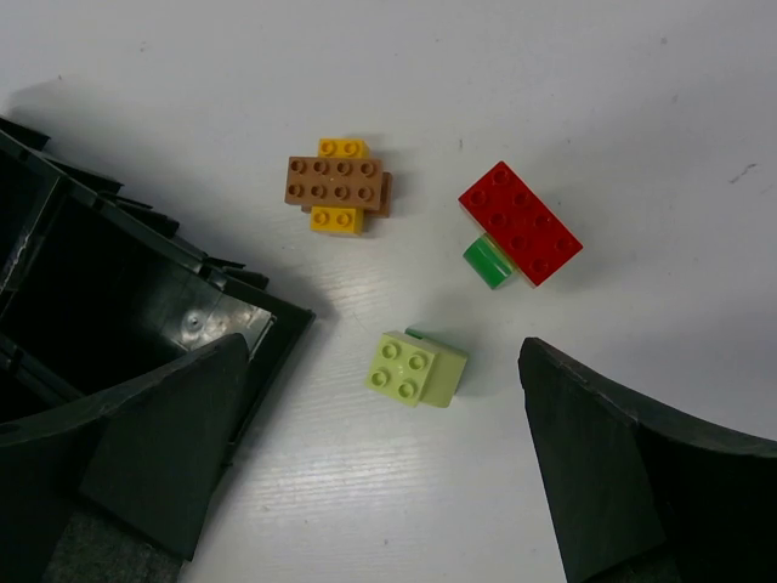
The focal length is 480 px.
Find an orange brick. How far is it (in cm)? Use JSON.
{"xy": [338, 185], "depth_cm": 30.9}
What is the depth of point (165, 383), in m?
0.103
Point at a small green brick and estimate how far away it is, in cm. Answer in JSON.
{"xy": [488, 261], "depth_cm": 30.8}
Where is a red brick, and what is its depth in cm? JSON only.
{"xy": [522, 222], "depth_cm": 24.7}
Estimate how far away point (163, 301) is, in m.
0.368
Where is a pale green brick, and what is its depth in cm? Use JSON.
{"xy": [417, 368], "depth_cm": 26.0}
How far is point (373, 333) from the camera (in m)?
0.338
